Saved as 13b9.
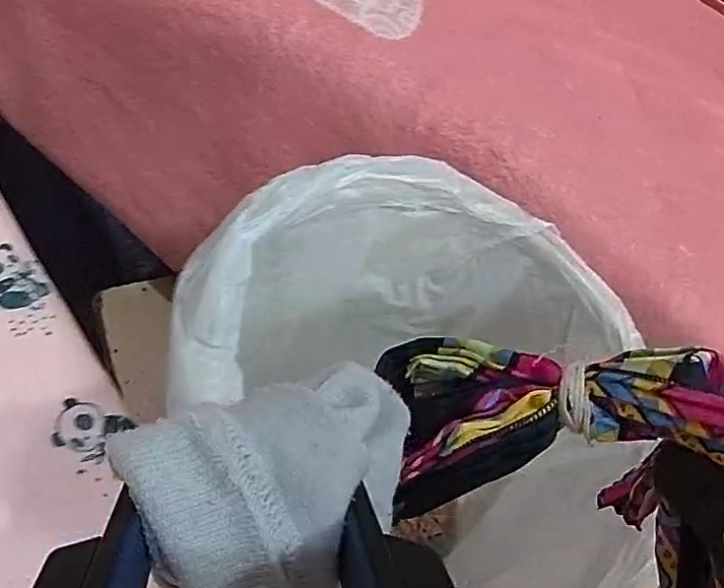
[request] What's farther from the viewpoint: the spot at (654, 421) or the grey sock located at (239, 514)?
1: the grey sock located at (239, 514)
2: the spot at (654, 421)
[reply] 2
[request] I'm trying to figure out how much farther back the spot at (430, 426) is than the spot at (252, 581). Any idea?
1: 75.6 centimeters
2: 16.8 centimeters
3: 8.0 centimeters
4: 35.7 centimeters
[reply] 3
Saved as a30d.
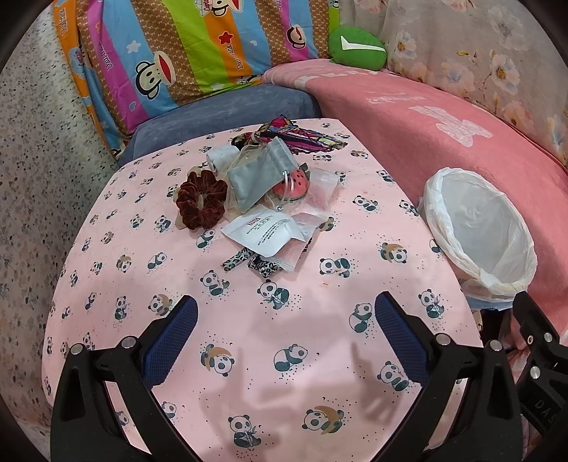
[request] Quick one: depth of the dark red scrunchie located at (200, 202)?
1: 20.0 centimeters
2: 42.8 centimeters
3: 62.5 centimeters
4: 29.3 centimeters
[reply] 4
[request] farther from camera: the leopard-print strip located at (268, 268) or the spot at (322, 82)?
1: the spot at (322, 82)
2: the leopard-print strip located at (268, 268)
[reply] 1
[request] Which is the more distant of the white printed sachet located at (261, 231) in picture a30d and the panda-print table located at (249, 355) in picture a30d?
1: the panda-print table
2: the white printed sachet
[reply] 2
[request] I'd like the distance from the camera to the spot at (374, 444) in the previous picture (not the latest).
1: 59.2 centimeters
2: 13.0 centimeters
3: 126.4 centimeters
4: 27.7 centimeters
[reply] 2
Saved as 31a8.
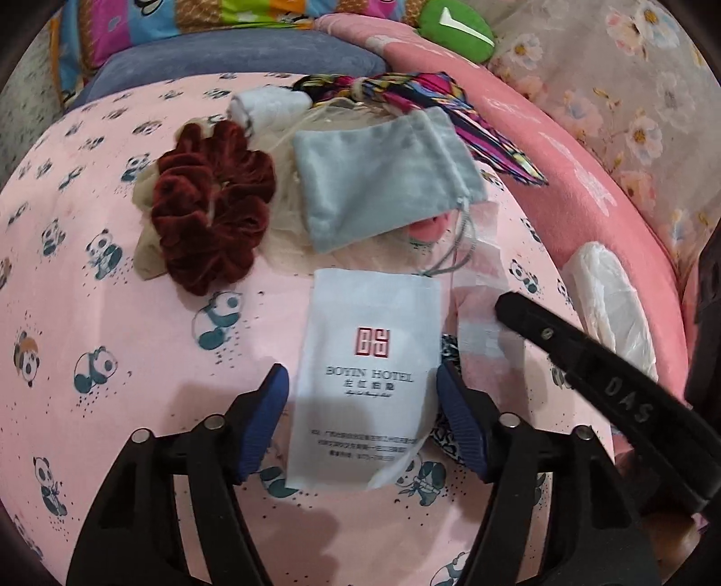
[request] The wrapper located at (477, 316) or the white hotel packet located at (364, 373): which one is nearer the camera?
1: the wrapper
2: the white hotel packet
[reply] 2
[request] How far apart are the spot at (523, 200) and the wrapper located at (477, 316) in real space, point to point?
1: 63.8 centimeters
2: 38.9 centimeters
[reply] 2
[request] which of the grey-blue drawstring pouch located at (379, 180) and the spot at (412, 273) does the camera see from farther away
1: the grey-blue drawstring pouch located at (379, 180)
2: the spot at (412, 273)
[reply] 2
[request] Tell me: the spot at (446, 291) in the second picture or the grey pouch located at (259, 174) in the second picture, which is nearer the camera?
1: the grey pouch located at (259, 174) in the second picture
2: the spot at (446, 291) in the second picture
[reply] 2
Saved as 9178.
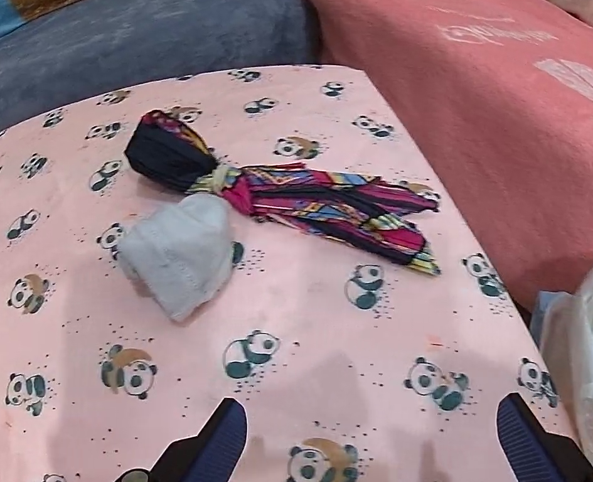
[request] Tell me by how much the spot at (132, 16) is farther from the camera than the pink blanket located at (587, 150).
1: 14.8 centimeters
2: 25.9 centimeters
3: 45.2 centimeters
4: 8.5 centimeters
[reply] 2
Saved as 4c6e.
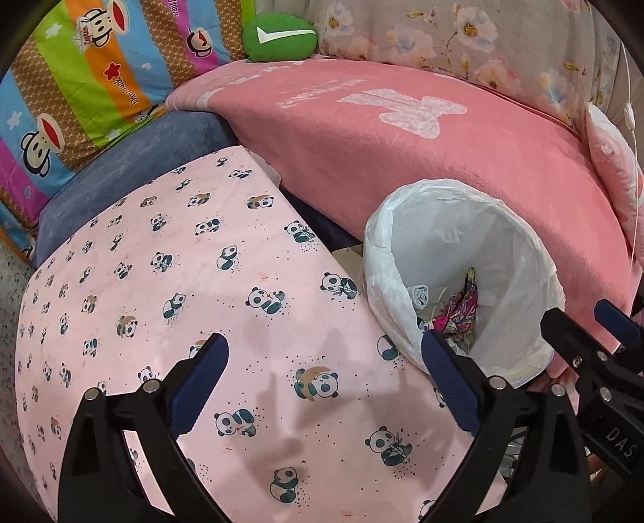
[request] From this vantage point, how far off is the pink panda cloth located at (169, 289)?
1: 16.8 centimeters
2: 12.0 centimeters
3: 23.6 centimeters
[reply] 3
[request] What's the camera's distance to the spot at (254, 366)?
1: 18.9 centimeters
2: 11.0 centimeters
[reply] 1
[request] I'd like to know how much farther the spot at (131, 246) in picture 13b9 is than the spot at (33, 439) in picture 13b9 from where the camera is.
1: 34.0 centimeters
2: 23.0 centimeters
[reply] 1
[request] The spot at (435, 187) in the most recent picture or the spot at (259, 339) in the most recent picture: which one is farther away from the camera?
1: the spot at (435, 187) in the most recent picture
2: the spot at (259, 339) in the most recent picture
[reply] 1
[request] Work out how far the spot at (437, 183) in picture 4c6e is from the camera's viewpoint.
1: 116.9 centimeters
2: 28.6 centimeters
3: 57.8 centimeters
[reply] 2
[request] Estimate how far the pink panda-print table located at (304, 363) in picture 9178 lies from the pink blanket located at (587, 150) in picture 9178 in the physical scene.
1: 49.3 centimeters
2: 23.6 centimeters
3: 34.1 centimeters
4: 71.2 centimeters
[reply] 3
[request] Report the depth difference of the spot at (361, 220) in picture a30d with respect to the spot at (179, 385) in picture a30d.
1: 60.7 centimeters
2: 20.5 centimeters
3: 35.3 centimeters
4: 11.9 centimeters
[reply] 4
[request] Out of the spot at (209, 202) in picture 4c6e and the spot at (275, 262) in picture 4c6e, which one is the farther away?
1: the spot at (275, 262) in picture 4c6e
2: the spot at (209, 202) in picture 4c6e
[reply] 2
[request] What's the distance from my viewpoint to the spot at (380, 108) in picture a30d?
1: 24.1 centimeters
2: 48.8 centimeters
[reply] 2
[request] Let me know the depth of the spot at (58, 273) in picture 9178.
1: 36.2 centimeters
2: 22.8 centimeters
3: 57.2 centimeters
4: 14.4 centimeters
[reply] 2
